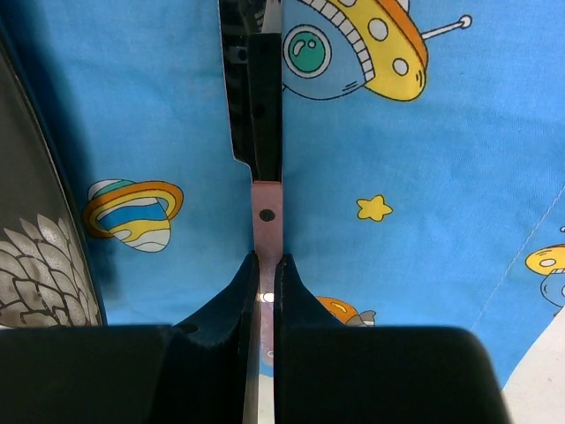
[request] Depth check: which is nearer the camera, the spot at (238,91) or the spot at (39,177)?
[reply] The spot at (238,91) sits closer.
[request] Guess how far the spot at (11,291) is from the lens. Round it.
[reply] About 17 cm.
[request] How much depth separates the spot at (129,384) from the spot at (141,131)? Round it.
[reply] About 9 cm.
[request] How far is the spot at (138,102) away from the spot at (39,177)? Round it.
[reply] approx 5 cm
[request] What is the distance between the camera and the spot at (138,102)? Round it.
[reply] About 11 cm from the camera.
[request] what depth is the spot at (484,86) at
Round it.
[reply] I'd estimate 9 cm.
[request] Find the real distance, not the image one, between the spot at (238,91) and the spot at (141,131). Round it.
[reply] Around 4 cm, point to point.
